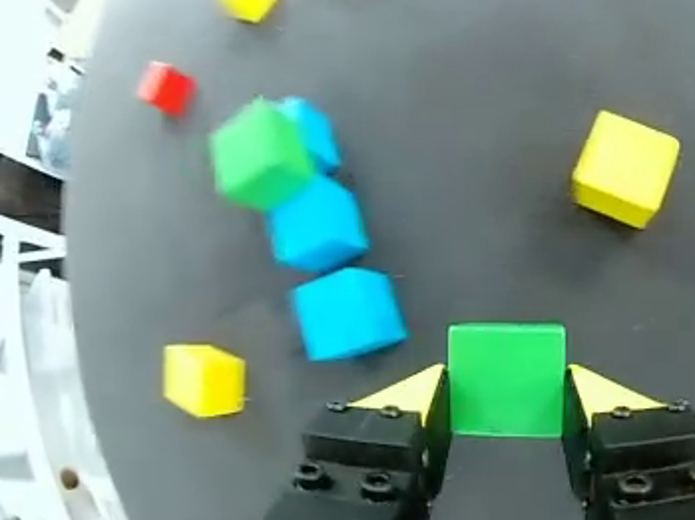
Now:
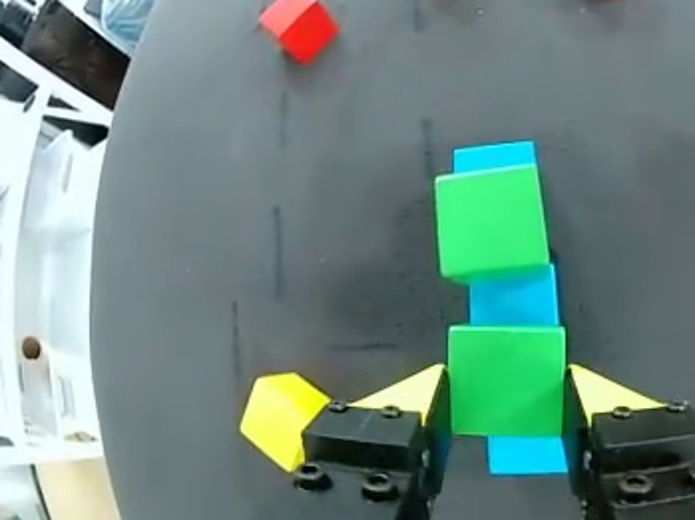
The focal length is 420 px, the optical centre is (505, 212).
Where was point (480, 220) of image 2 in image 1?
[241, 151]
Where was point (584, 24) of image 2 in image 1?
[354, 3]
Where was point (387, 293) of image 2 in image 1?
[248, 255]
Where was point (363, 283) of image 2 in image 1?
[232, 254]
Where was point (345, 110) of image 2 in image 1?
[205, 137]
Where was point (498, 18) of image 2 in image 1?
[294, 27]
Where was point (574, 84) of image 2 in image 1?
[349, 50]
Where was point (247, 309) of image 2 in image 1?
[170, 310]
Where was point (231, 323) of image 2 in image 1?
[163, 327]
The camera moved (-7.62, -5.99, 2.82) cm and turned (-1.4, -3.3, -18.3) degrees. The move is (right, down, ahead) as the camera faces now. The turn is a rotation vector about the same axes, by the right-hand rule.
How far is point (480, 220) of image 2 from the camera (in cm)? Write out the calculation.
In image 1: (241, 151)
Lens distortion: too large to triangulate
Depth ≈ 11.8 cm
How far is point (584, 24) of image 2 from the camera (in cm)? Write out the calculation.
In image 1: (354, 3)
Lens distortion: too large to triangulate
Depth ≈ 20.1 cm
